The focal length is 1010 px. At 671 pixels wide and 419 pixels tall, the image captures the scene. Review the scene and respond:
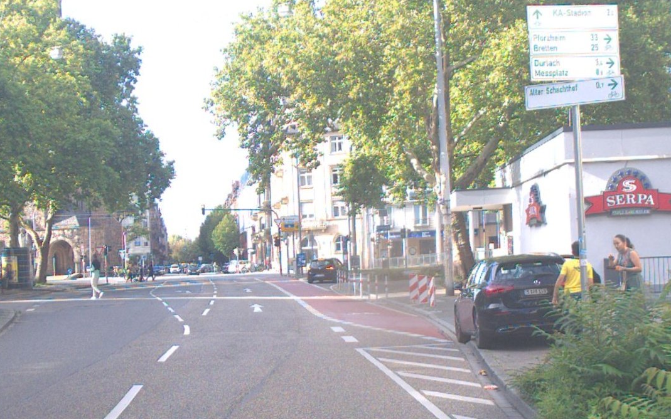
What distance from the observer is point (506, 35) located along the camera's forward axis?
31725mm

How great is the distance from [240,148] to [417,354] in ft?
103

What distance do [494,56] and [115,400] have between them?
76.7 feet

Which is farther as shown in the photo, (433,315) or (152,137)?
(152,137)

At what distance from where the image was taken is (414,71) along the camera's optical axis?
110 ft

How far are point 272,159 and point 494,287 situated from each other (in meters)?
33.6

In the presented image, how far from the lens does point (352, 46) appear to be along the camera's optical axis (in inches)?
1356

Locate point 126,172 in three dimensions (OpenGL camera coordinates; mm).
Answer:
(-14801, 2493, -71195)

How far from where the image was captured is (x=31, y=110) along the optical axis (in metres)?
55.0

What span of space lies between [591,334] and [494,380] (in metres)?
3.88

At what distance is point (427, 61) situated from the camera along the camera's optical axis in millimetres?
39143

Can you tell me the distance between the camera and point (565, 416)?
27.8 ft

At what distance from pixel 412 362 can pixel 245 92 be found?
28.3 meters

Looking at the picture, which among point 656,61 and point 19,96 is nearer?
point 656,61

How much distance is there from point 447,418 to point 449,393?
1826mm

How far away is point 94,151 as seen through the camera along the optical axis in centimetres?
7004

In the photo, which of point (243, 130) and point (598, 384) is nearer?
point (598, 384)

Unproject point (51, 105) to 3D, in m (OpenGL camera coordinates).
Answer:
(-17.54, 6.14, -62.22)

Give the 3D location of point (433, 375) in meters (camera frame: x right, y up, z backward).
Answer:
(1.28, -2.07, -13.25)

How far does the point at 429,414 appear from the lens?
997cm

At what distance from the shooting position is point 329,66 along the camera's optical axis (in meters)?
34.7

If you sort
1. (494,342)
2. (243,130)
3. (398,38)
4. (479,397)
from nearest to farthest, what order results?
(479,397), (494,342), (398,38), (243,130)

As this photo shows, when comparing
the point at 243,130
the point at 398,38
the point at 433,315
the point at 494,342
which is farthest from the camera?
the point at 243,130
